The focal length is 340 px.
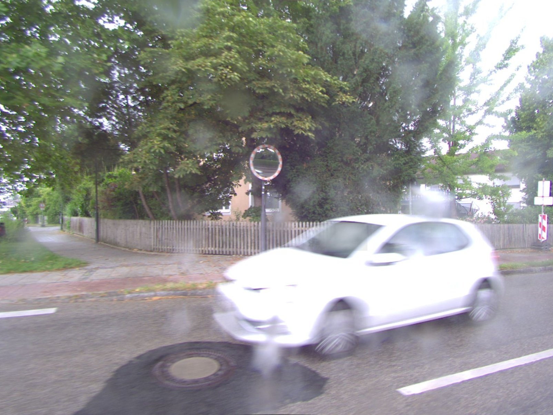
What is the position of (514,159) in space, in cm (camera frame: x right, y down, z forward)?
(1614, -308, 2298)

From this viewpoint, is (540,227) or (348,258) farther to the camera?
(540,227)

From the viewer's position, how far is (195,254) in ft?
32.4

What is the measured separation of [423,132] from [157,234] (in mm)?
8904

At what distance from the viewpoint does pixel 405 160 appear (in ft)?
34.2

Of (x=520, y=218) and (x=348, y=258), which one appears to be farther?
(x=520, y=218)

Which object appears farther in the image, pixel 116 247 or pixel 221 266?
pixel 116 247

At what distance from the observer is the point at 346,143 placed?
9901 millimetres

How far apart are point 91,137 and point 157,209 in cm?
354

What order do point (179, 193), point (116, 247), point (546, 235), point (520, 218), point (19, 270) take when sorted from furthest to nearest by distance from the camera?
point (520, 218) > point (546, 235) > point (179, 193) > point (116, 247) > point (19, 270)

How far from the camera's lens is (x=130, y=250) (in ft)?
36.9

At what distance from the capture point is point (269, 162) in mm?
9775

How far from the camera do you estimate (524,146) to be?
2095cm

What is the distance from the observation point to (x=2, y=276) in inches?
268

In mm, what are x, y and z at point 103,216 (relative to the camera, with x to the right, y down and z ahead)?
(-7222, 350, 14271)

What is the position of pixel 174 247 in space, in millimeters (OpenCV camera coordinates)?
(-3188, 1192, 10655)

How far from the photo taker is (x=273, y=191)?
12.0 m

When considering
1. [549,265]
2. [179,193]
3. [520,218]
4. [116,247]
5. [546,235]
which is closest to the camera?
[549,265]

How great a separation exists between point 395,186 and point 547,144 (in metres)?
16.0

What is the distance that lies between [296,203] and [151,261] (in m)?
4.74

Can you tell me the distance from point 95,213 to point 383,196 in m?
12.2

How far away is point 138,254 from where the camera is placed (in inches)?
397

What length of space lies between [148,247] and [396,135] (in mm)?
8343
